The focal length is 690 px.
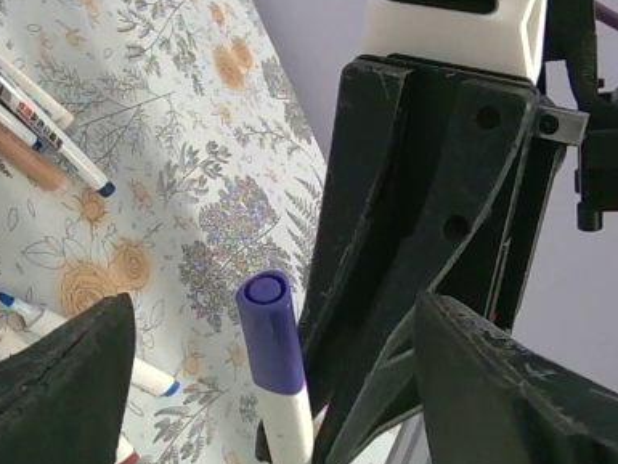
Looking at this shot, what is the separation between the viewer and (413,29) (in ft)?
0.732

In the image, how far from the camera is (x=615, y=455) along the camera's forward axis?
6.4 centimetres

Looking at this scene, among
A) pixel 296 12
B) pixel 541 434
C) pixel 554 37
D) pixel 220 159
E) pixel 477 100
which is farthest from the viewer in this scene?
pixel 296 12

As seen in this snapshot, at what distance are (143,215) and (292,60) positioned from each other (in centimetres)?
33.4

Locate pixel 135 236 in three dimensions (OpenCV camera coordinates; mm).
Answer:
(-99, 3, 391)

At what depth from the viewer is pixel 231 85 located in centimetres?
55.9

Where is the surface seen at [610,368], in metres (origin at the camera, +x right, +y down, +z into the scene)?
(0.289, 0.131, 0.669)

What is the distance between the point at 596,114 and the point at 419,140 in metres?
0.094

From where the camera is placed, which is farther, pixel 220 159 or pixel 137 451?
pixel 220 159

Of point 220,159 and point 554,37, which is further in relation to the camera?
point 220,159

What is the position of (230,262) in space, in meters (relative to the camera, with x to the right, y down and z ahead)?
(-0.054, 0.021, 0.468)

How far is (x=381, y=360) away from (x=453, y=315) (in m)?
0.072

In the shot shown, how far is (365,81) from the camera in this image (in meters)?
0.215

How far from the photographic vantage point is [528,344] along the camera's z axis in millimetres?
689

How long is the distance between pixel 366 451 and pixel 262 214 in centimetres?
20.5

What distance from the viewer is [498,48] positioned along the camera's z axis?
8.53 inches

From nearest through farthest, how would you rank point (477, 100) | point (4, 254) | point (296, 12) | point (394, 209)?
point (477, 100), point (394, 209), point (4, 254), point (296, 12)

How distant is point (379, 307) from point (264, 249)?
32.2 centimetres

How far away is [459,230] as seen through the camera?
204 mm

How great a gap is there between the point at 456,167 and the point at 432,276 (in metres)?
0.033

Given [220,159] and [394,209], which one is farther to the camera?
[220,159]

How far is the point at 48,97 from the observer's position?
34.9 cm

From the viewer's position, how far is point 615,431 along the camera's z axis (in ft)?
0.248
